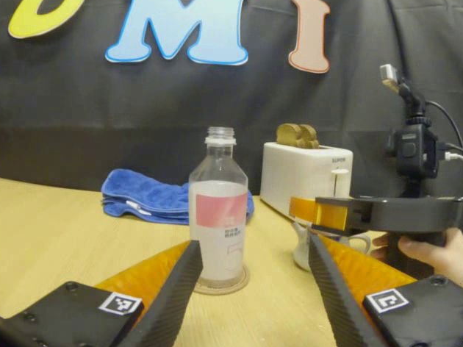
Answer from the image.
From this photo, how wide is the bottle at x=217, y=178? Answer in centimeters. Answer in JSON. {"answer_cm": 5.9}
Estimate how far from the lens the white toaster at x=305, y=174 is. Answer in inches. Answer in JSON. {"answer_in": 17.7}
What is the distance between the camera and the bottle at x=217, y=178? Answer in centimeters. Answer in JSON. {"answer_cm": 22.4}
